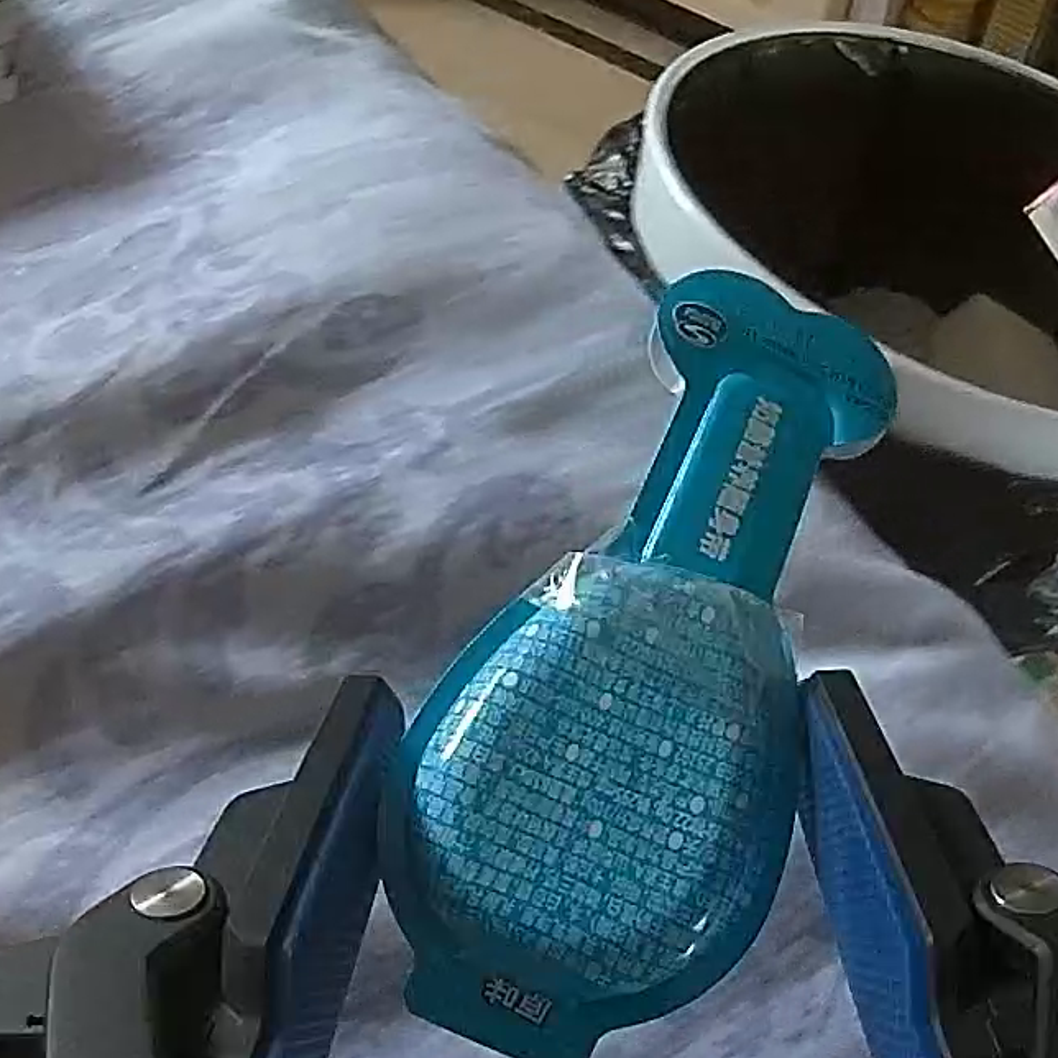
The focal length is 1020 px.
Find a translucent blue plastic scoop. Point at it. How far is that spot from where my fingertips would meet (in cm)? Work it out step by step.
Where the fingertips would meet: pixel (597, 708), depth ≈ 13.1 cm
Translucent blue plastic scoop: pixel (588, 804), depth ≈ 9.1 cm
Forward = object depth − fingertip depth = 9.1 − 13.1 = -4.0 cm
Right of the fingertips ≈ -0.1 cm
Down from the fingertips ≈ -0.1 cm
Distance = √(forward² + right² + down²) = √((-4.0)² + (-0.1)² + (-0.1)²) = 4.0 cm
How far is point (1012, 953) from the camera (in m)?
0.067
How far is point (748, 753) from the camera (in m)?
0.096
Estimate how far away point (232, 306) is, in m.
0.221
